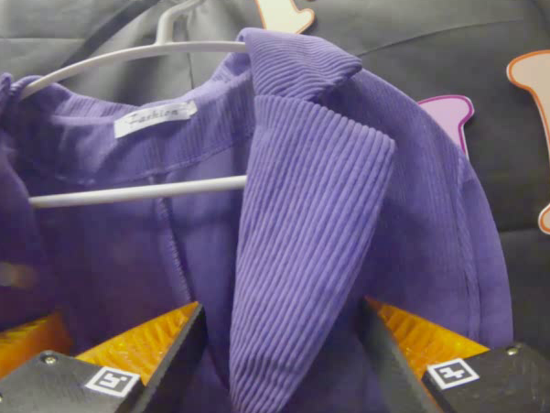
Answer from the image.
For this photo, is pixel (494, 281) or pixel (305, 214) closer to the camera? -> pixel (305, 214)
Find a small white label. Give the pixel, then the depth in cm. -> (158, 118), 16 cm
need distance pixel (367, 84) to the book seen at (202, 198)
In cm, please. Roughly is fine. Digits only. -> Not found.
